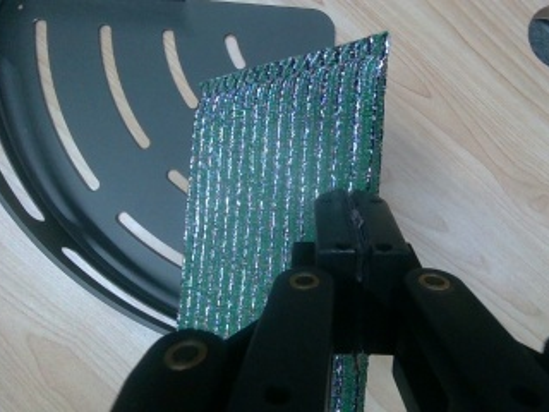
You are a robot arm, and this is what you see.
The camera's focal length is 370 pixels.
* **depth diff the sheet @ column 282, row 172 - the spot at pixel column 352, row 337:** 69 mm
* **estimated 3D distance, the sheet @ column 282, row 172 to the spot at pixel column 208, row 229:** 50 mm
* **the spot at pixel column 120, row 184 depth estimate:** 243 mm
